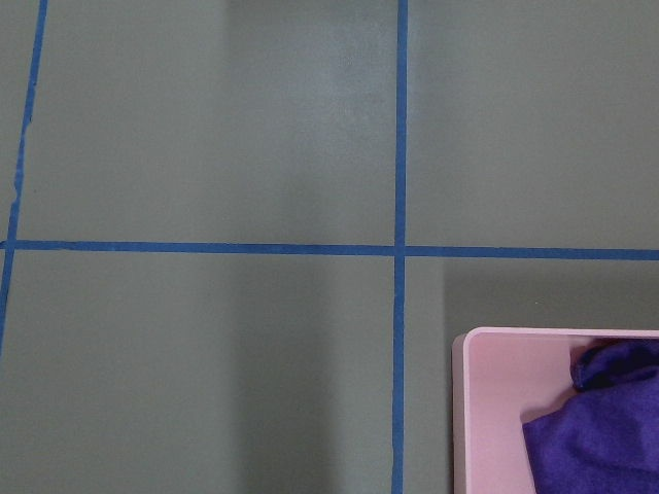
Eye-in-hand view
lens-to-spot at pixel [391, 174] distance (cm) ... 47.5
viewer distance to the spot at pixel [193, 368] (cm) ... 46.0
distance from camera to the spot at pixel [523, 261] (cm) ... 45.2
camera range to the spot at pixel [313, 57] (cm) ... 50.0
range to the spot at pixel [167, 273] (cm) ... 47.8
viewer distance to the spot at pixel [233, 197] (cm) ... 48.4
